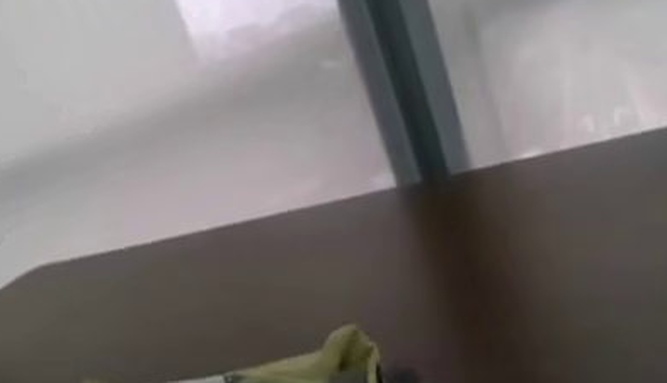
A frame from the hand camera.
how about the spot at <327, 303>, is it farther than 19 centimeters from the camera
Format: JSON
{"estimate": true}
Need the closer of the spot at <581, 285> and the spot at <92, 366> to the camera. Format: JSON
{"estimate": "spot at <581, 285>"}
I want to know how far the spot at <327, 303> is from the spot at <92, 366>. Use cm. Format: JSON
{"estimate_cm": 18.5}
